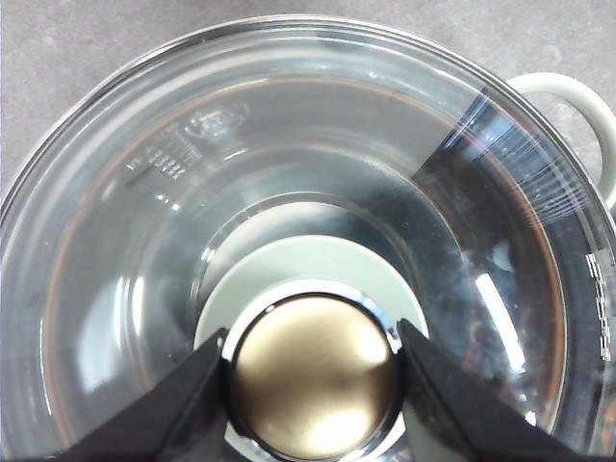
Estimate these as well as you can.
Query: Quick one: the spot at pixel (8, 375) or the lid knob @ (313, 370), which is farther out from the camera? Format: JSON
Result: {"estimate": "spot at pixel (8, 375)"}
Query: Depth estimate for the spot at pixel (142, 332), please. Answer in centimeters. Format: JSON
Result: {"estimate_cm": 23.8}
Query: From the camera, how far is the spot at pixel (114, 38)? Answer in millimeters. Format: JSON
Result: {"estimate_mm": 306}
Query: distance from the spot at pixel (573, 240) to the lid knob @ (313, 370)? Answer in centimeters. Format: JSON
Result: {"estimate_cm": 12.7}
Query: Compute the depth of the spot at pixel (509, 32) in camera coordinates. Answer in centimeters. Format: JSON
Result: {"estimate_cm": 31.5}
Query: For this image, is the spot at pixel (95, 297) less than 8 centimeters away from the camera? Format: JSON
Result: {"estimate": false}
